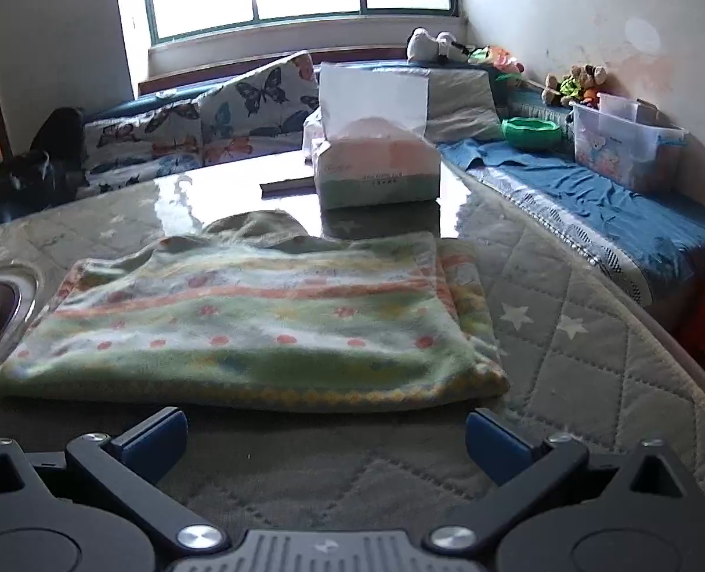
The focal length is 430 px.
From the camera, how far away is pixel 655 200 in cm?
119.6

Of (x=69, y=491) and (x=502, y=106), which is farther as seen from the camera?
(x=502, y=106)

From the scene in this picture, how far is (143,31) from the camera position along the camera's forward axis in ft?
6.826

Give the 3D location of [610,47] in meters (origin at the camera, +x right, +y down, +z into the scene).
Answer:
(1.142, -1.053, 1.425)

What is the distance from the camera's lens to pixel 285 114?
1.820 m

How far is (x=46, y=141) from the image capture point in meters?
1.564

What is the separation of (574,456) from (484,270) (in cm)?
24.3

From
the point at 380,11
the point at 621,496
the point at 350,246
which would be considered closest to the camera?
the point at 621,496

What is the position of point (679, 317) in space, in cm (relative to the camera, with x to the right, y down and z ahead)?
(95.1, 7.6, 98.4)

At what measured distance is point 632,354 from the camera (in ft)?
0.725

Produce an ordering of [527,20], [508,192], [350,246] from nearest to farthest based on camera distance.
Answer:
[350,246] → [508,192] → [527,20]

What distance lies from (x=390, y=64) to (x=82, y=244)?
1.967 meters

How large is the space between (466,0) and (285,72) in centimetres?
163.4

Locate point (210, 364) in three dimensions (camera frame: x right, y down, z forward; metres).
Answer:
(-0.071, 0.039, 0.206)

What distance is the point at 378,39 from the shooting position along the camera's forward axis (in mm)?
2485

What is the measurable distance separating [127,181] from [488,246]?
1.694 meters

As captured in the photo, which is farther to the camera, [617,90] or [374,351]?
[617,90]

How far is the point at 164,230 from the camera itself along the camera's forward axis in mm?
417

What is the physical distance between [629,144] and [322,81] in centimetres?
134.7

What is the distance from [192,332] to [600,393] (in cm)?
22.7

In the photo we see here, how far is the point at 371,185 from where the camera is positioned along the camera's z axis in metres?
0.406

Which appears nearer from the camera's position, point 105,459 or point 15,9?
point 105,459

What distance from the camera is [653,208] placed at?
3.718 feet
